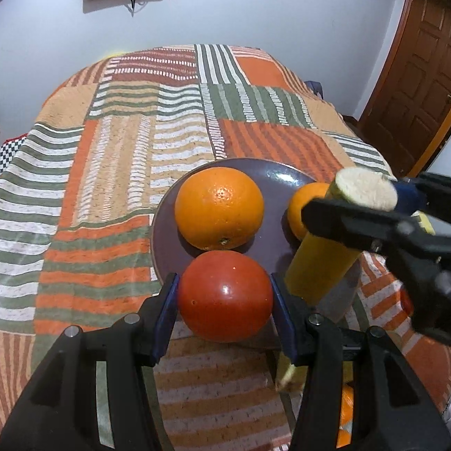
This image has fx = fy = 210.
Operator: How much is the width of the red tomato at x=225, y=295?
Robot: ~4.6 cm
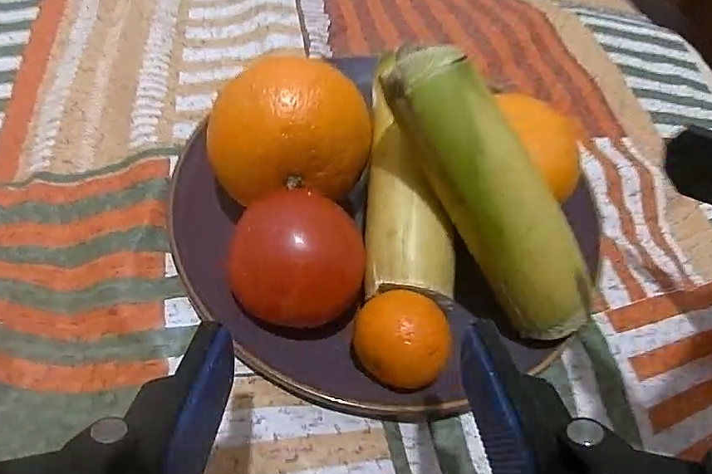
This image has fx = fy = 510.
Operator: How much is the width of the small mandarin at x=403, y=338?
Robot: ~3.5 cm
